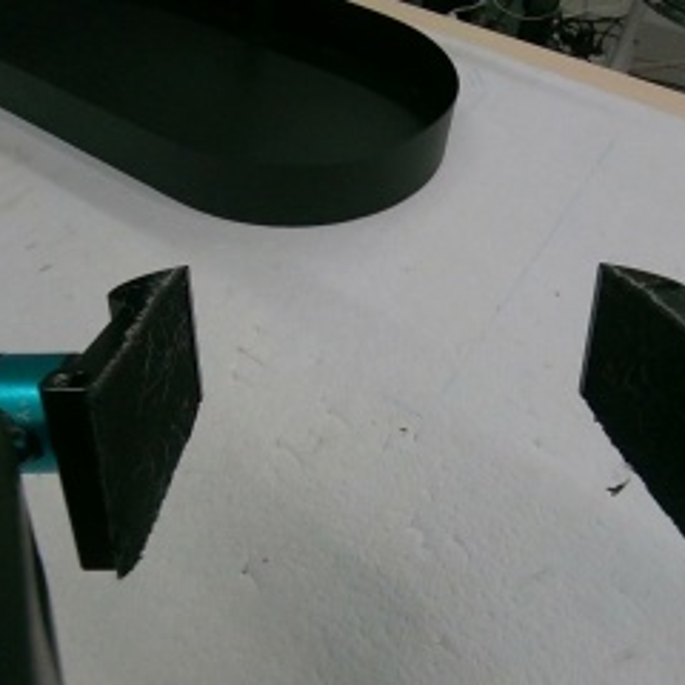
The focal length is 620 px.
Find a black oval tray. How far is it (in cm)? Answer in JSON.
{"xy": [264, 107], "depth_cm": 31.3}
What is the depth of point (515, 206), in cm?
27.1
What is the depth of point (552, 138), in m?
0.309
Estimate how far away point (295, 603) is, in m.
0.156
